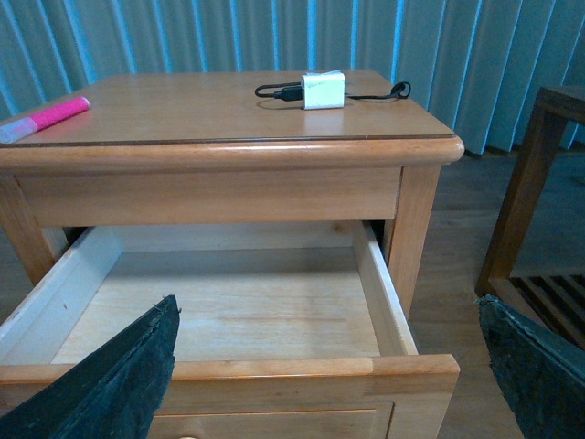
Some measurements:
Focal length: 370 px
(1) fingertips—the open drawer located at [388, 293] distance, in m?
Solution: It's 0.254 meters.
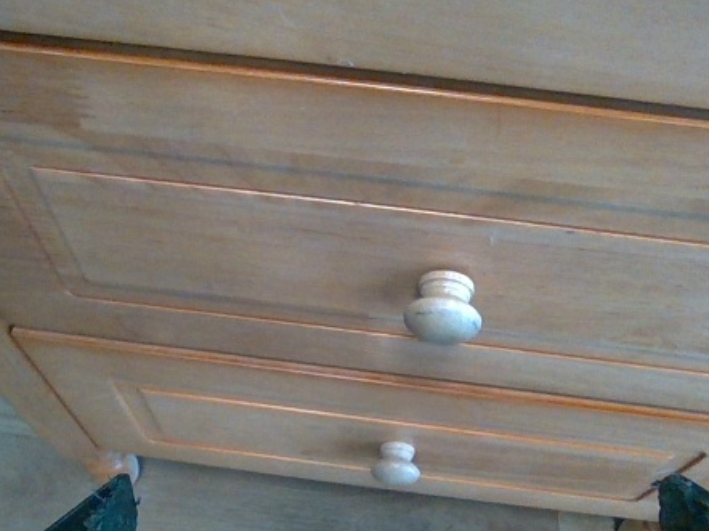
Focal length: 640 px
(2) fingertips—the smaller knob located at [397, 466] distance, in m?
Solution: It's 0.236 meters.
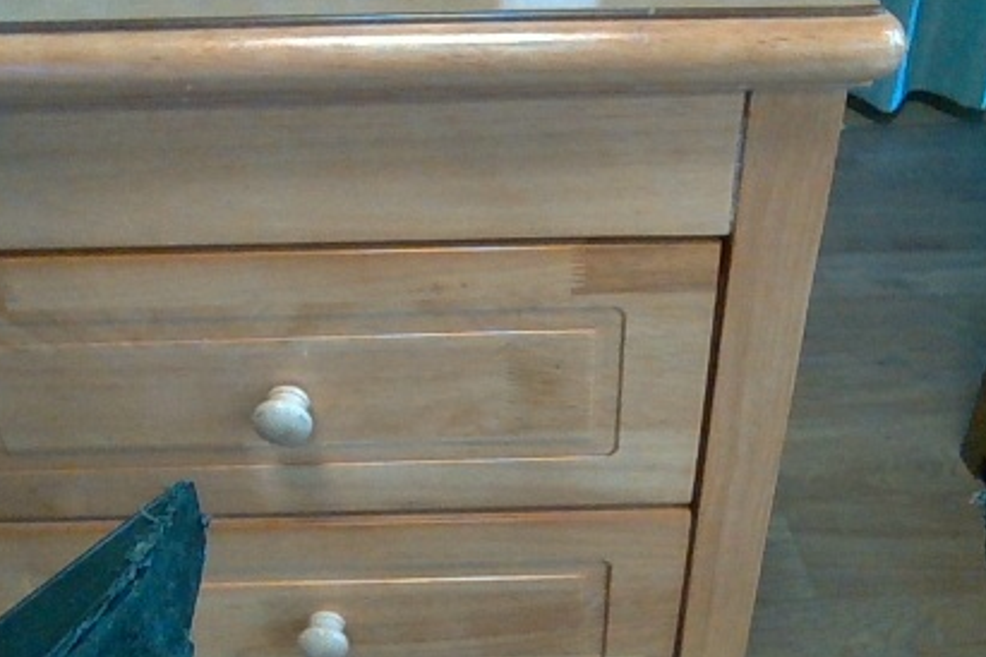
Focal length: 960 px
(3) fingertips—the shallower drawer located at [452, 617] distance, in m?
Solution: It's 0.434 meters.
